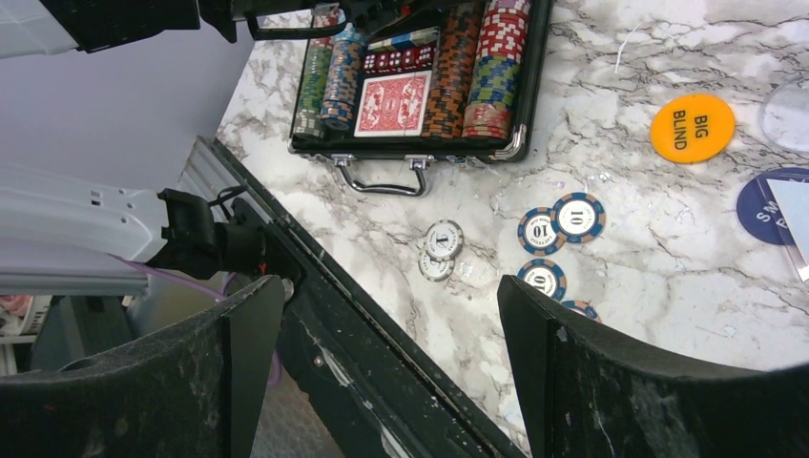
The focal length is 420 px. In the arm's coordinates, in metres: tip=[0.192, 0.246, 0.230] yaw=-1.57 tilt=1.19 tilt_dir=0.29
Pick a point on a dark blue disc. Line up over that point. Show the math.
Dark blue disc: at (757, 210)
Spot straight below the gripper: (567, 304)
Error right in the picture ≈ 0.123 m
Error up in the picture ≈ 0.053 m
Picture right, in the arm's axes = (cos(yaw), sin(yaw)) = (cos(-1.57), sin(-1.57)) = (0.001, -1.000)
Picture up, in the arm's axes = (-sin(yaw), cos(yaw)) = (1.000, 0.001)
Move = error right × picture right + error up × picture up = 0.123 × (0.001, -1.000) + 0.053 × (1.000, 0.001) = (0.053, -0.123) m
New position = tip + move = (0.192, 0.246) + (0.053, -0.123) = (0.245, 0.123) m
Length of the move = √(0.053² + (-0.123)²) = 0.134 m
Lined up to begin with (within 0.02 m)? 0.134 ≥ 0.02, so no
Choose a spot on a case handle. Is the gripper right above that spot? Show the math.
Case handle: at (394, 190)
Spot straight below the gripper: (567, 304)
Error right in the picture ≈ -0.159 m
Error up in the picture ≈ 0.122 m
Picture right, in the arm's axes = (cos(yaw), sin(yaw)) = (cos(-1.57), sin(-1.57)) = (0.001, -1.000)
Picture up, in the arm's axes = (-sin(yaw), cos(yaw)) = (1.000, 0.001)
Move = error right × picture right + error up × picture up = -0.159 × (0.001, -1.000) + 0.122 × (1.000, 0.001) = (0.122, 0.159) m
New position = tip + move = (0.192, 0.246) + (0.122, 0.159) = (0.314, 0.405) m
Length of the move = √(0.122² + 0.159²) = 0.200 m
Lined up (within 0.02 m)? 0.200 ≥ 0.02, so no
